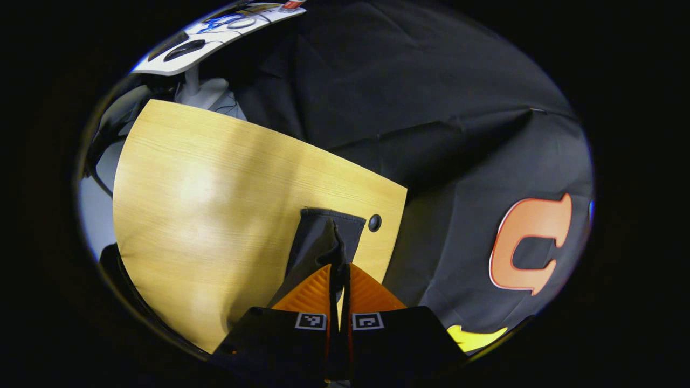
**Question:** Could you estimate how far the table at pixel (x=204, y=215) is from the camera? Report lengths in mm. Answer in a sentence.
**Answer:** The distance from the camera to the table at pixel (x=204, y=215) is 232 millimeters.

**Question:** From where this photo was taken, how far away is point (x=211, y=146)? Report lengths in mm. Answer in a sentence.
**Answer:** Point (x=211, y=146) sits 224 millimeters from the camera.

**Question:** What margin of depth does point (x=375, y=215) have over point (x=204, y=261)? Report lengths in mm. Answer in a sentence.
**Answer:** The extra depth of point (x=375, y=215) over point (x=204, y=261) is 284 millimeters.

**Question:** Looking at this photo, what's the depth of point (x=375, y=101)? Report lengths in mm. Answer in a sentence.
**Answer:** In this image, the depth of point (x=375, y=101) is roughly 560 millimeters.

